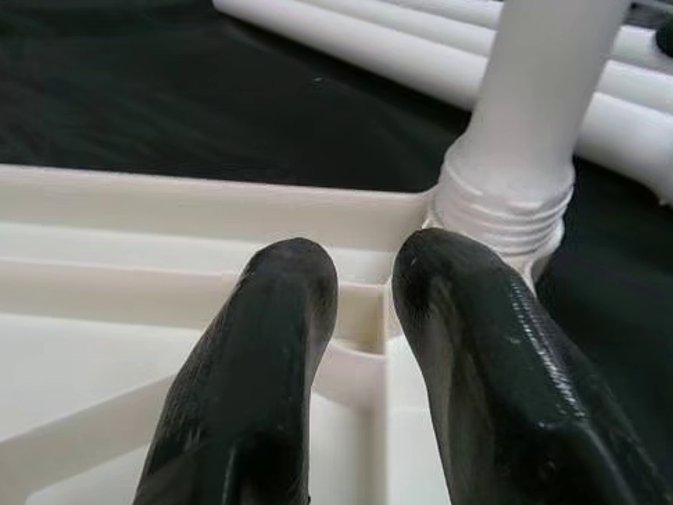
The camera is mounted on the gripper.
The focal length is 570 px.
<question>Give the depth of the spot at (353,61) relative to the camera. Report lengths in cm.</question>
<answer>39.0cm</answer>
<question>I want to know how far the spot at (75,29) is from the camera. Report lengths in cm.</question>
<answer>42.1cm</answer>
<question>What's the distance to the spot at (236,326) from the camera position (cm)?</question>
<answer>6.9cm</answer>
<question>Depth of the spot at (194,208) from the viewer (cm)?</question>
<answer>25.6cm</answer>
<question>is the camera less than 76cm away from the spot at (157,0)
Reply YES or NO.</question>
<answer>YES</answer>
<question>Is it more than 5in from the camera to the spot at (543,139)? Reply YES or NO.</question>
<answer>YES</answer>
